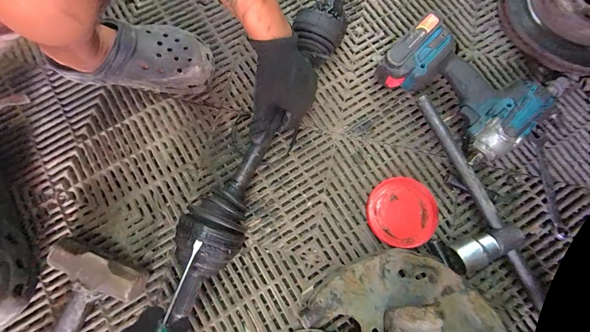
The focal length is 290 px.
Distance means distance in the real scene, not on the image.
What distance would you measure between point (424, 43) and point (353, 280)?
34.1 cm

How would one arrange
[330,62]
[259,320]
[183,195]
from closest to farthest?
[259,320], [183,195], [330,62]

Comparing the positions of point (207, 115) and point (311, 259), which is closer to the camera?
point (311, 259)

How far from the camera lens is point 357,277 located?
0.331 meters

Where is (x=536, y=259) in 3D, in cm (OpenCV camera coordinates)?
(34.7, 13.4, 41.2)

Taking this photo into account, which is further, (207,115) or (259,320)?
(207,115)

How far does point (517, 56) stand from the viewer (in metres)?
0.493

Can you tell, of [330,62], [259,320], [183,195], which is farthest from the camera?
[330,62]

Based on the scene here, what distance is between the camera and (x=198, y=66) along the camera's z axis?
447 millimetres

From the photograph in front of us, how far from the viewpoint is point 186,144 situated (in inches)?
18.37

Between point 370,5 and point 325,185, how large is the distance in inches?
13.57

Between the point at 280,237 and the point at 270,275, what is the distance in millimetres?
55

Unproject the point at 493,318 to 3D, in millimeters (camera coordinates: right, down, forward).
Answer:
(233, 180, 337)

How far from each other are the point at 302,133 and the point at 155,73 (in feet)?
0.817

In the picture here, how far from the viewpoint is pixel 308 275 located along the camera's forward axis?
16.42 inches

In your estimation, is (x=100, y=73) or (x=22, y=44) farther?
(x=22, y=44)

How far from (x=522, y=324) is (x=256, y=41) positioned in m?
0.516

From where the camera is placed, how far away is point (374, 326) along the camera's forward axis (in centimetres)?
31.9

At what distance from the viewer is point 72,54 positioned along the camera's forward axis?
388 mm

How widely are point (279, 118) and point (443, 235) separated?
11.87 inches

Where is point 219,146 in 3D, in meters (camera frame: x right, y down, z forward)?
(-0.122, -0.031, 0.467)

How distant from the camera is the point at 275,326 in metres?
0.400

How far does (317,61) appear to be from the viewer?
1.614 feet
